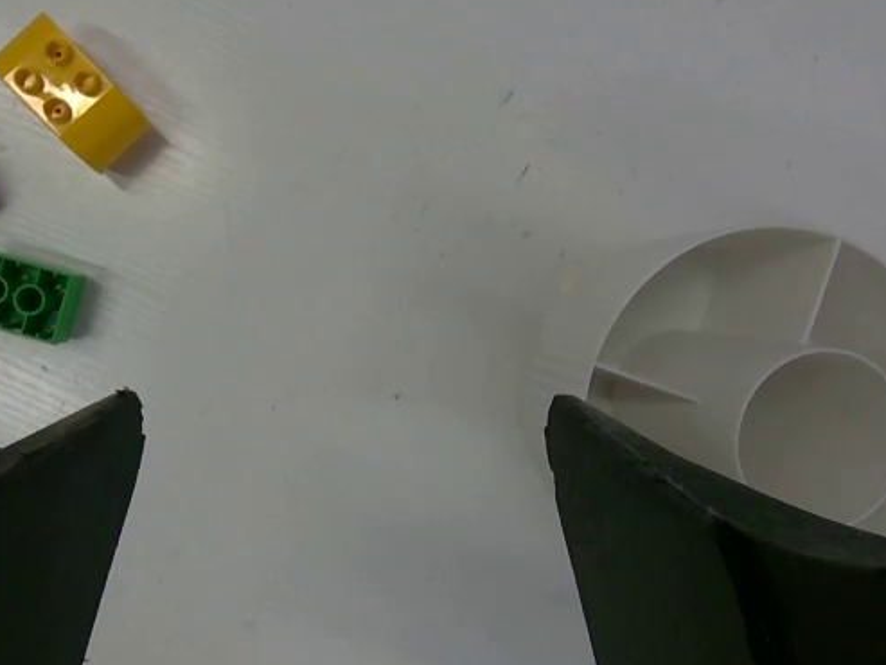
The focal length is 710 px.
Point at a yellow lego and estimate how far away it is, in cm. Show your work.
Position in the image: (42, 65)
Edges: (43, 120), (96, 67)
Span in pixels = √((96 - 43)² + (120 - 67)²) = 75 px
True span ≈ 3.0 cm
Distance from the camera = focal length · true span / span in pixels = 710 · 3.0 / 75 = 28.4 cm
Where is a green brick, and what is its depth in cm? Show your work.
Position in the image: (11, 293)
Edges: (6, 329), (25, 261)
Span in pixels = √((25 - 6)² + (329 - 261)²) = 71 px
True span ≈ 3.0 cm
Distance from the camera = focal length · true span / span in pixels = 710 · 3.0 / 71 = 30.0 cm
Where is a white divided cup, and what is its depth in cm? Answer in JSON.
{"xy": [802, 423], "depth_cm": 27.5}
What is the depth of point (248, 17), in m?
0.322
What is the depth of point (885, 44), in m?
0.350
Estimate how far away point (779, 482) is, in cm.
26.4
